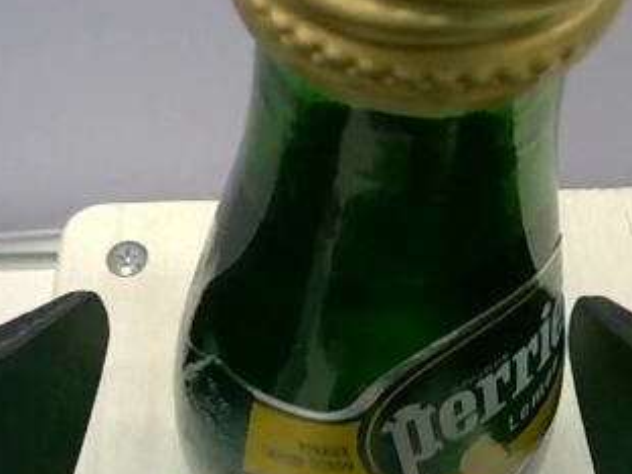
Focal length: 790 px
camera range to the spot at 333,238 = 9.9 cm
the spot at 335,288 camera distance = 10.4 cm
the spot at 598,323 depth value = 12.9 cm
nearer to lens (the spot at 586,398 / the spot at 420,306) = The spot at 420,306
